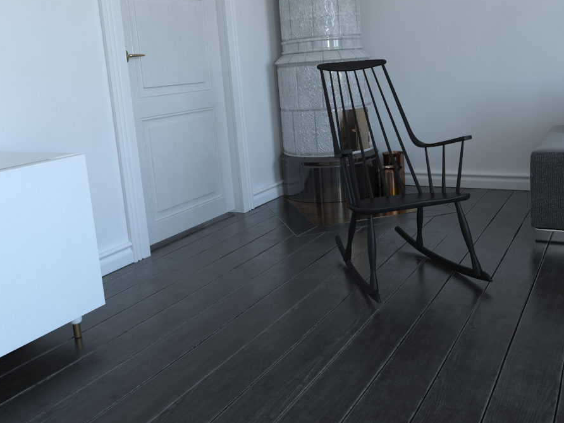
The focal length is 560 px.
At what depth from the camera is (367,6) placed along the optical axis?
420 centimetres

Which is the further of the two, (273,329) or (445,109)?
(445,109)

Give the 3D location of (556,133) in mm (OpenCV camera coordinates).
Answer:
(1625, -458, 3230)

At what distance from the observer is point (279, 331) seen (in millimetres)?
2205

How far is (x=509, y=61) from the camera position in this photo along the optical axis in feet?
12.4

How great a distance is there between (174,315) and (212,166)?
1.54 m

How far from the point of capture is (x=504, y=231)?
3124 mm

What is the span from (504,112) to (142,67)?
2501mm

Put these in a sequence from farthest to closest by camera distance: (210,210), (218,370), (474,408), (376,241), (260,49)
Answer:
1. (260,49)
2. (210,210)
3. (376,241)
4. (218,370)
5. (474,408)

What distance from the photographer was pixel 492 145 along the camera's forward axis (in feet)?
13.1

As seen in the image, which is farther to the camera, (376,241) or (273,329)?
(376,241)

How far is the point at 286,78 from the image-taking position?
4.00 metres

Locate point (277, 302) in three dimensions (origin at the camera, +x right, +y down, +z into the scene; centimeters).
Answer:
(-2, 39, 246)

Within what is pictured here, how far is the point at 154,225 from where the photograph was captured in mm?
3349

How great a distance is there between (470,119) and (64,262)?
3039 millimetres

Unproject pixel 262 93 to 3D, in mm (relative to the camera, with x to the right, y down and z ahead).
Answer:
(-145, -885, 4114)

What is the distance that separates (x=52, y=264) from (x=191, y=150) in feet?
5.37

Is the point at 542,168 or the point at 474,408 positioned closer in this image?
the point at 474,408

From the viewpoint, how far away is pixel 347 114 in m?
3.95

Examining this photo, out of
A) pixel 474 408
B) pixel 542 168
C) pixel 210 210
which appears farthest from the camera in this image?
pixel 210 210

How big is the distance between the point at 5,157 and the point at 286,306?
5045mm

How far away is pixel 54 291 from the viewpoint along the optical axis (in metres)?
2.09

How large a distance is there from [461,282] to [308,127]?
185 centimetres
